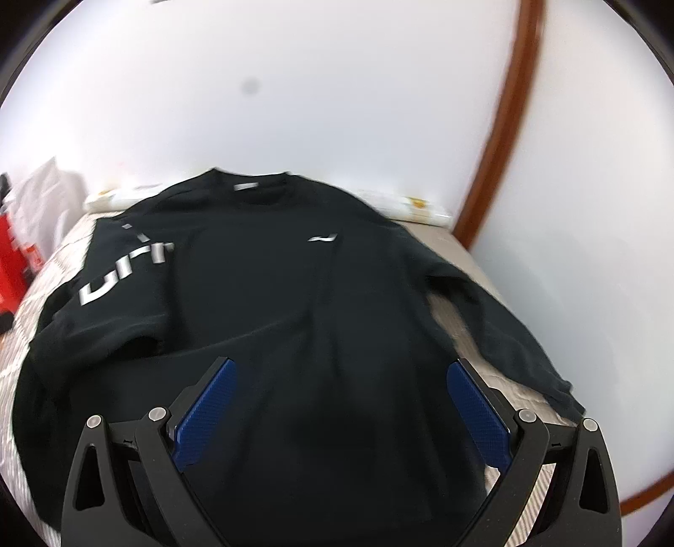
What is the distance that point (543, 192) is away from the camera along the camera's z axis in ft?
1.472

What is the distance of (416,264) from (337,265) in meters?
0.119

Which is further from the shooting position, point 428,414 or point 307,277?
point 307,277

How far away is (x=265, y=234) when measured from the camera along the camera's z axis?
42.7 centimetres

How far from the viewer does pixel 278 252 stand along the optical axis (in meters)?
0.397

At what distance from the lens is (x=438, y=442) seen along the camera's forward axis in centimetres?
20.2

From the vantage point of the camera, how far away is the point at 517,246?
539 mm

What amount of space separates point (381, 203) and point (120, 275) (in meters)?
0.531

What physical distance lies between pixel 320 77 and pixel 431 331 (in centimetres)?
50.6

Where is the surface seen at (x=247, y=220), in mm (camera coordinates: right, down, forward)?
(-171, -113, 448)

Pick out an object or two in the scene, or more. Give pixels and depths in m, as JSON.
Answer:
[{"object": "black shirt", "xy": [294, 294], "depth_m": 0.332}]

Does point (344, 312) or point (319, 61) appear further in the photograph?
point (319, 61)

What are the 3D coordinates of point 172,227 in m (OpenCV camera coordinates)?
(-0.287, -0.092, 0.371)

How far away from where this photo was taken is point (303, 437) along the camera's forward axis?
0.190 metres

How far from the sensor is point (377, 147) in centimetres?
53.9

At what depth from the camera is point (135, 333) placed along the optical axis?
0.638ft

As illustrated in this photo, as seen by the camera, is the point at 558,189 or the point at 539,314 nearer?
the point at 558,189

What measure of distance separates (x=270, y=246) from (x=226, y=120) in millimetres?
296
